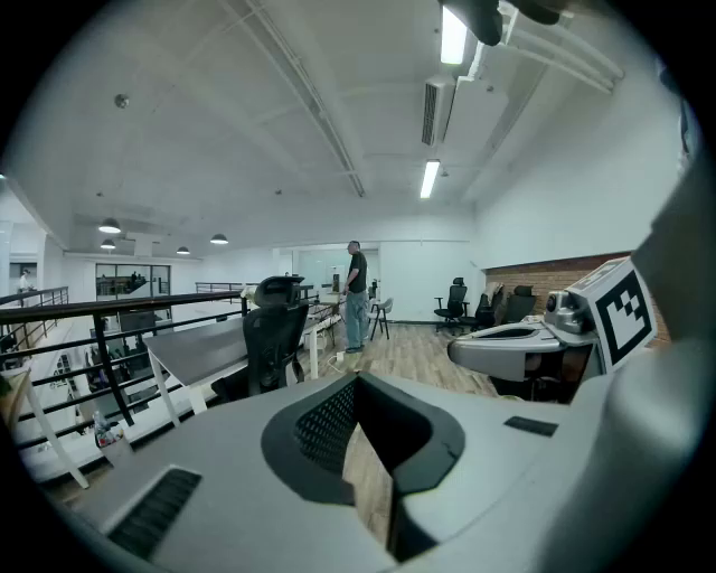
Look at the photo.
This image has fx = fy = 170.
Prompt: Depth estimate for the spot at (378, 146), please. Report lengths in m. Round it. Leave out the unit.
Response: 2.4

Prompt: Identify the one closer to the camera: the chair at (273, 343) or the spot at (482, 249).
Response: chair at (273, 343)

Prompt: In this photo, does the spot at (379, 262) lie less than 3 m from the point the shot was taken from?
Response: No.

